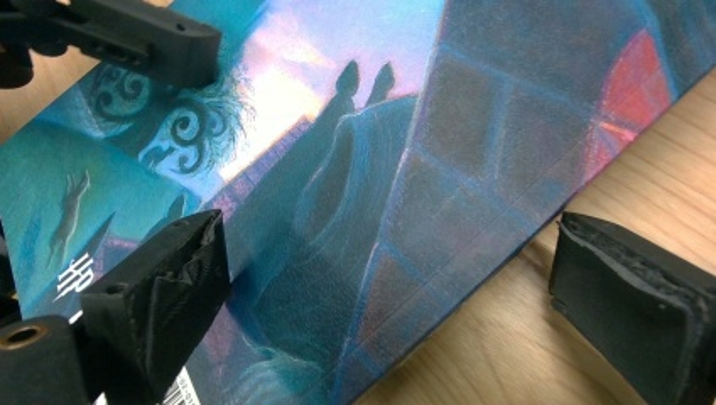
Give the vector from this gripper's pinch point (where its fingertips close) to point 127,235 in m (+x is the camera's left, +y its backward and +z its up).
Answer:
(0.080, 0.000, -0.004)

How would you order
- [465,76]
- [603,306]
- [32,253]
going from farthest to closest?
1. [32,253]
2. [465,76]
3. [603,306]

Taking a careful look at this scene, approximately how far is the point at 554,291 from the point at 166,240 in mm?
84

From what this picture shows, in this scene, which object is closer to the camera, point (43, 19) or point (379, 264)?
point (379, 264)

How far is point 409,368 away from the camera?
10.7 cm

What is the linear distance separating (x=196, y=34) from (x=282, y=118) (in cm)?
4.3

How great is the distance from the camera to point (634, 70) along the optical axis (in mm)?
78

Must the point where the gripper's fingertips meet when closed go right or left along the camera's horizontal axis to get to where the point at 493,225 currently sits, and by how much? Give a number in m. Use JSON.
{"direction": "right", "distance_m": 0.020}

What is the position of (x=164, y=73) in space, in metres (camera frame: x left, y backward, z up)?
(0.064, -0.121, 0.043)

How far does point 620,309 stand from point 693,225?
0.06m

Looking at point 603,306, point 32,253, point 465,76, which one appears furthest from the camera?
point 32,253

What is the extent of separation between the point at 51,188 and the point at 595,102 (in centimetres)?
17.4

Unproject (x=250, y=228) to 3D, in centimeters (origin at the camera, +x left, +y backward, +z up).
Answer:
(2.8, -9.7, -0.7)

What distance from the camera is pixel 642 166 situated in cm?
10.9

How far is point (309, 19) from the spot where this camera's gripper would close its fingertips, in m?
0.07

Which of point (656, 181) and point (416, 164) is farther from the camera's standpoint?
point (656, 181)

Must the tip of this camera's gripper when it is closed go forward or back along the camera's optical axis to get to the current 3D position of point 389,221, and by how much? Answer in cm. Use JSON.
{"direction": "back", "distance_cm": 2.7}

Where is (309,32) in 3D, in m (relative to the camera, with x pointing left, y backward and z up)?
(0.014, -0.108, 0.050)

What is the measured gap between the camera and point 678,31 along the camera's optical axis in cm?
7.9

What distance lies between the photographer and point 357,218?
88mm

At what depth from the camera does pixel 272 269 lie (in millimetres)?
93

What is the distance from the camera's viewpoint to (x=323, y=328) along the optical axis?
0.283ft

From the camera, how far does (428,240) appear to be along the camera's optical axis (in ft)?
0.27

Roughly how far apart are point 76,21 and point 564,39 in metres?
0.14

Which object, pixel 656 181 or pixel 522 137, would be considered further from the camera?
pixel 656 181

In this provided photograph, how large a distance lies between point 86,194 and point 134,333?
94mm

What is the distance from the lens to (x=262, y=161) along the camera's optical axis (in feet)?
0.33
